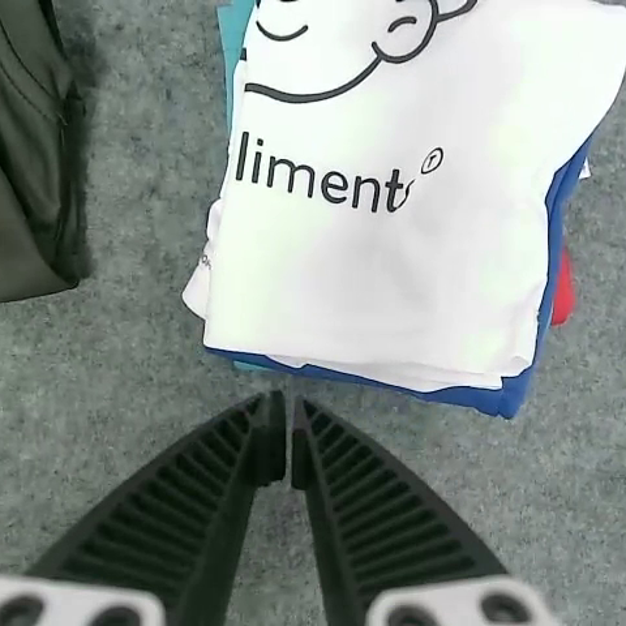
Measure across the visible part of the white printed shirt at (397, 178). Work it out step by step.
Actual size ≈ 13.4 cm
Endpoints: (228, 144), (563, 212)
Size in the image = √((563 − 228)² + (212 − 144)²) = 342 px
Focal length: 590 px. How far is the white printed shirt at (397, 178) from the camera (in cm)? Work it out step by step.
Distance from the camera = focal length × actual size ÷ size in the image = 590 × 13.4 ÷ 342 = 23.1 cm
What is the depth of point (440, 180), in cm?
22.7
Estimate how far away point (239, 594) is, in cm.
27.3
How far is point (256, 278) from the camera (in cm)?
22.3
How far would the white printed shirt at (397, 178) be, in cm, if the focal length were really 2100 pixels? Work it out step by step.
Distance from the camera = focal length × actual size ÷ size in the image = 2100 × 13.4 ÷ 342 = 82.3 cm
